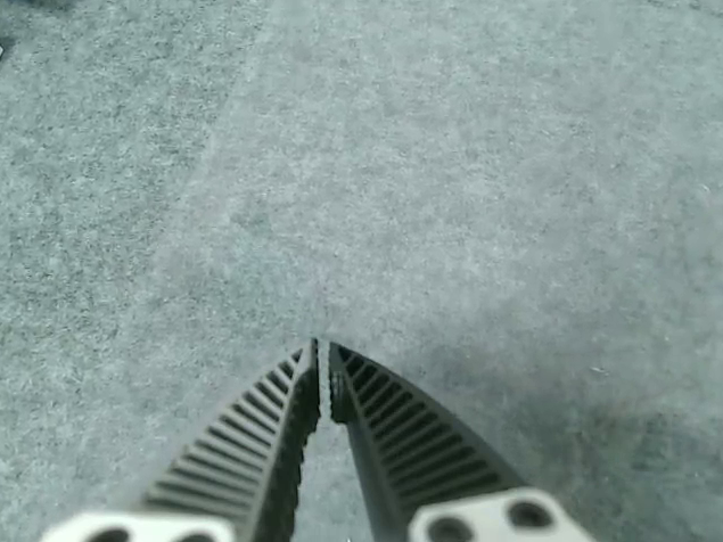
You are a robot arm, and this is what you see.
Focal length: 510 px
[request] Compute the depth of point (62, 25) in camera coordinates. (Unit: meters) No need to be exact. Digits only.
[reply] 0.31
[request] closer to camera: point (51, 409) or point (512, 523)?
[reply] point (512, 523)
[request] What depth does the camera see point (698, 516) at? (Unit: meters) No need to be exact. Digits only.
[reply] 0.19
